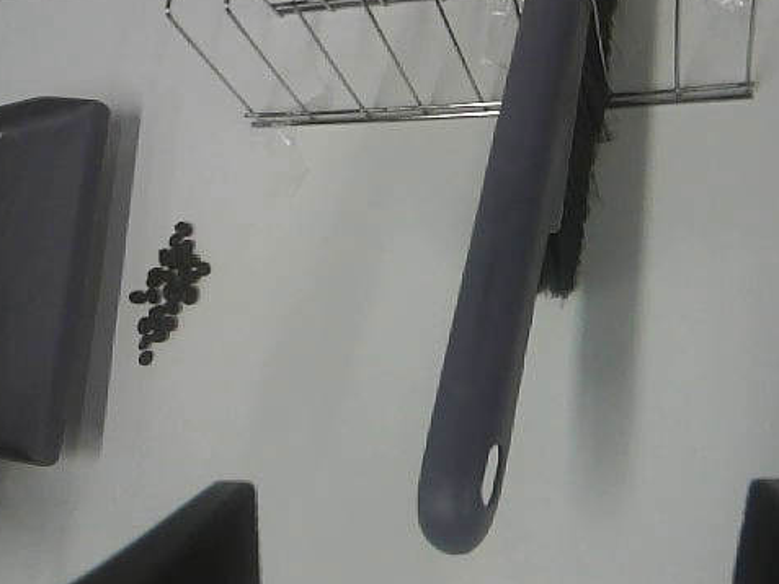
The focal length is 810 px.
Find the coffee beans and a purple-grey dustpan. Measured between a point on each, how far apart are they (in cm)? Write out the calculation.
Coffee beans: at (173, 289), depth ≈ 49.4 cm
Purple-grey dustpan: at (33, 274), depth ≈ 52.0 cm
Difference across the image ≈ 9.8 cm
Depth difference = 52.0 − 49.4 = 2.6 cm
Distance = √(difference across the image² + depth difference²) = √(9.8² + 2.6²) = 10.1 cm
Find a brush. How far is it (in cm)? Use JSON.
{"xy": [498, 289], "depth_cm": 30.8}
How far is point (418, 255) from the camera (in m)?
0.462
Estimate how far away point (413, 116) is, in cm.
48.7
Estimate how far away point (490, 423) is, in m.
0.293
